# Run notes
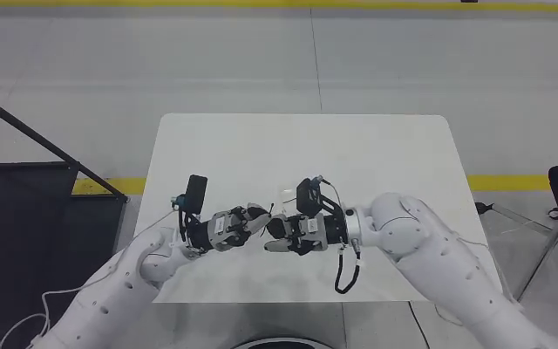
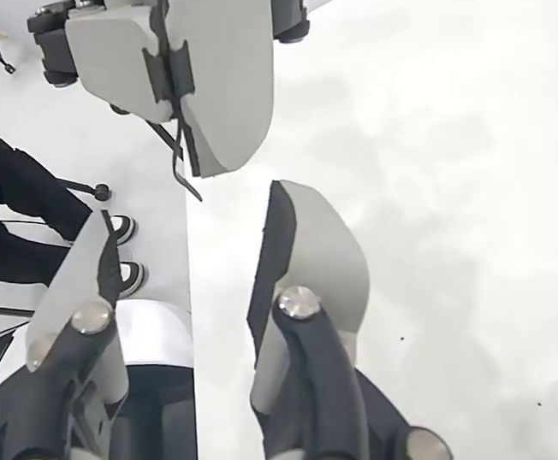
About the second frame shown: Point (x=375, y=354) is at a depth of 0.30 m.
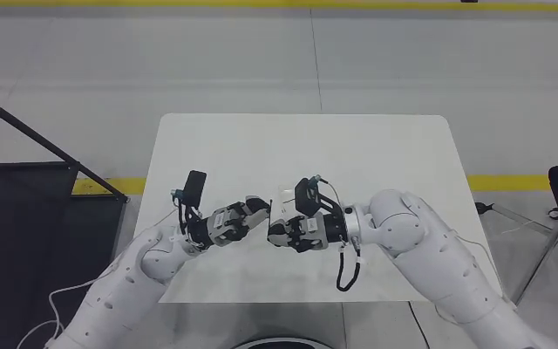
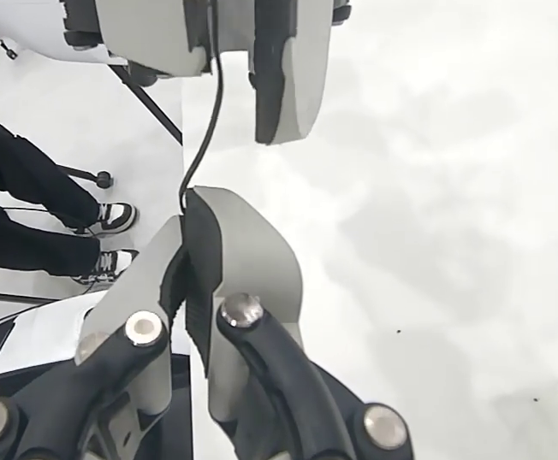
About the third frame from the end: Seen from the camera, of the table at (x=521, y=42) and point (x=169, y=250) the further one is point (x=169, y=250).
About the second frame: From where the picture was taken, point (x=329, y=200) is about 0.35 m away.
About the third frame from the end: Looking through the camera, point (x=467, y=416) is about 0.27 m away.
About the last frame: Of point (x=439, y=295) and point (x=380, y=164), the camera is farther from point (x=380, y=164).
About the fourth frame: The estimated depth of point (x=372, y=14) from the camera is 0.41 m.
